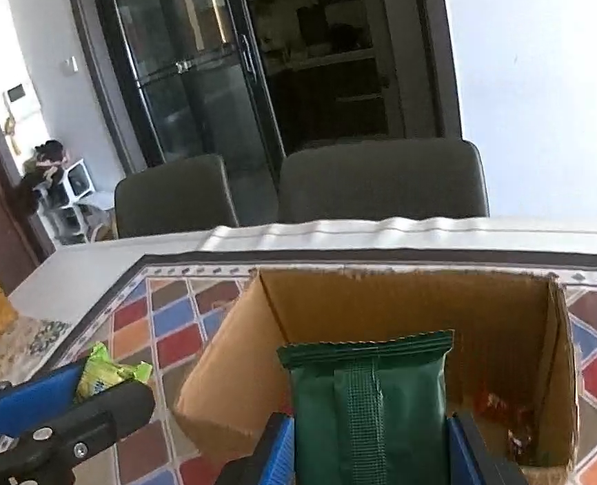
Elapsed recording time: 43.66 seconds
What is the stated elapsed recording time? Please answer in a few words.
43.66 seconds

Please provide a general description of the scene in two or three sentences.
A gripper with blue pads holds a dark green packet in front of an open cardboard box, which rests on a table with a colourful diamond-patterned surface. A second gripper at the left holds a small light green packet. Two dark chairs stand behind the table, with a dark-framed glass door and pale walls in the background.

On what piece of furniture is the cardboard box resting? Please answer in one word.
Table

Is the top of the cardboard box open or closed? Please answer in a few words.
It is open.

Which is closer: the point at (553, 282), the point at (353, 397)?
the point at (353, 397)

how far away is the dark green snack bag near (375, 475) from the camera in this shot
99 mm

